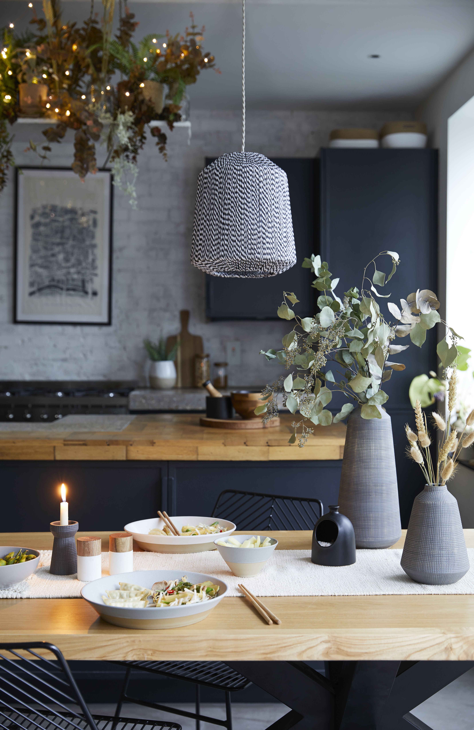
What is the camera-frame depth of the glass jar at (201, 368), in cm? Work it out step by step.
Edge pixels: (202, 354), (201, 386)
Actual size across the view ≈ 24.5 cm
Size in the image = sqrt((202 - 201)^2 + (386 - 354)^2) = 32 px
Focal length ≈ 630 px
Depth = focal length * actual size / size in the image = 630 * 24.5 / 32 = 482.3 cm
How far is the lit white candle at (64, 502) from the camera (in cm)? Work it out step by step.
Edge pixels: (63, 483), (64, 525)
Actual size across the view ≈ 9.7 cm
Size in the image = sqrt((64 - 63)^2 + (525 - 483)^2) = 42 px
Depth = focal length * actual size / size in the image = 630 * 9.7 / 42 = 145.5 cm
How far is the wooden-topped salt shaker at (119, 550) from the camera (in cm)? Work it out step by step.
Edge pixels: (121, 531), (121, 572)
Actual size across the view ≈ 9.2 cm
Size in the image = 572 - 531 = 41 px
Depth = focal length * actual size / size in the image = 630 * 9.2 / 41 = 141.4 cm
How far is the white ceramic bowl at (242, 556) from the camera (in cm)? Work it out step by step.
Edge pixels: (215, 540), (277, 546)
Actual size across the view ≈ 13.6 cm
Size in the image = sqrt((277 - 215)^2 + (546 - 540)^2) = 62 px
Depth = focal length * actual size / size in the image = 630 * 13.6 / 62 = 138.2 cm
